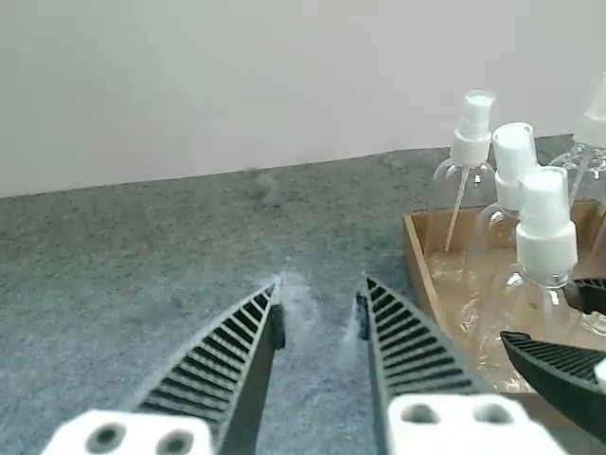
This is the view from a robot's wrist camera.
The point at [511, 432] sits 2.8 inches from the camera.
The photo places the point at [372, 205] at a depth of 16.2 inches.
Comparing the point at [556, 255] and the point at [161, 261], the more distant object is the point at [161, 261].
